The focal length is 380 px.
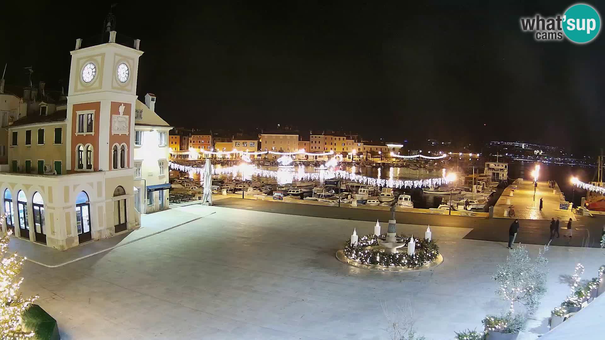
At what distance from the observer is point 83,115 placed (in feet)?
63.7

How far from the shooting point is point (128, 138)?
66.6 ft

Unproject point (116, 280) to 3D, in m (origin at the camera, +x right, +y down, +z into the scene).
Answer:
(-6.26, 3.73, 12.92)

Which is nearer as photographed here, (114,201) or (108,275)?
(108,275)

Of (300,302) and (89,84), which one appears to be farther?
(89,84)

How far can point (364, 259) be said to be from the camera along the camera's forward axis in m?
14.4

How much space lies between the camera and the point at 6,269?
7.75 m

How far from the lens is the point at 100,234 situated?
18297 millimetres

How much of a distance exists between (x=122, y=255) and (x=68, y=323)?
614cm

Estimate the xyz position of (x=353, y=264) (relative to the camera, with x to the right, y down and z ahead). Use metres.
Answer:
(1.90, 3.57, 14.45)

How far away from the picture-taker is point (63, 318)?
33.4ft

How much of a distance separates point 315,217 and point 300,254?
7922mm

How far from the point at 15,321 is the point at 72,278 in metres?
6.00

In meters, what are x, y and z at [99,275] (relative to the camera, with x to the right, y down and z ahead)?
(-7.15, 3.71, 13.53)

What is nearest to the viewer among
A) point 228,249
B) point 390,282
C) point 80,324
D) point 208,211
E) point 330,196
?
point 80,324

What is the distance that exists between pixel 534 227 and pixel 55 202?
76.1 feet

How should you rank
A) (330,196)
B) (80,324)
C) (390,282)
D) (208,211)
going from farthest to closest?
(330,196) → (208,211) → (390,282) → (80,324)

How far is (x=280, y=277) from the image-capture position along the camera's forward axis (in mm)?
13188

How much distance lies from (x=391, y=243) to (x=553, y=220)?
340 inches

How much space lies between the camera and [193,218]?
23109 mm

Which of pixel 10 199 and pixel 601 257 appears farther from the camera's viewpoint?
pixel 10 199

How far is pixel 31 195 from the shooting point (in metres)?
17.3

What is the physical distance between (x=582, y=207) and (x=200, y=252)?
24212 mm
